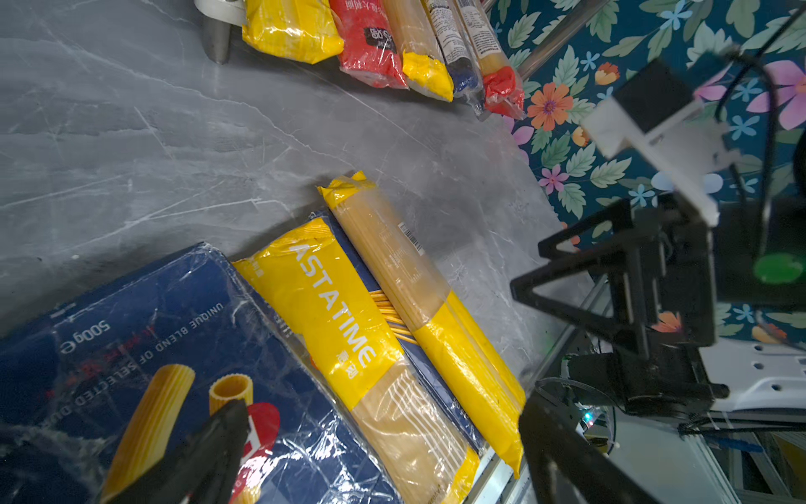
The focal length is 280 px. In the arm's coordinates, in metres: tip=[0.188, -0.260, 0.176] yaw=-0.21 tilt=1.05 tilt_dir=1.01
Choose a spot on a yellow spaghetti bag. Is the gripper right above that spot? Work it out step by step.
Yellow spaghetti bag: at (482, 384)
Spot straight below the gripper: (308, 412)
Gap right in the image: about 0.166 m
Gap up in the image: about 0.021 m
Image right, in the arm's axes = (cos(yaw), sin(yaw)) = (cos(-0.21), sin(-0.21)) = (0.978, -0.208)
Image up, in the arm's axes = (-sin(yaw), cos(yaw)) = (0.208, 0.978)
Move = gap right * image right + gap up * image up = 0.166 * (0.978, -0.208) + 0.021 * (0.208, 0.978) = (0.167, -0.014) m
Goal = tip + move = (0.188, -0.260) + (0.167, -0.014) = (0.355, -0.274) m
Length of the move = sqrt(0.167^2 + (-0.014)^2) = 0.168 m
Lined up (within 0.02 m)? 0.168 >= 0.02, so no
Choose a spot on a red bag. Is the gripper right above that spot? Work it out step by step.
Red bag: at (370, 60)
Spot straight below the gripper: (308, 412)
Gap right in the image: about 0.014 m
Gap up in the image: about 0.295 m
Image right, in the arm's axes = (cos(yaw), sin(yaw)) = (cos(-0.21), sin(-0.21)) = (0.978, -0.208)
Image up, in the arm's axes = (-sin(yaw), cos(yaw)) = (0.208, 0.978)
Move = gap right * image right + gap up * image up = 0.014 * (0.978, -0.208) + 0.295 * (0.208, 0.978) = (0.075, 0.286) m
Goal = tip + move = (0.188, -0.260) + (0.075, 0.286) = (0.263, 0.026) m
Length of the move = sqrt(0.075^2 + 0.286^2) = 0.296 m
Lined up (within 0.02 m)? 0.296 >= 0.02, so no
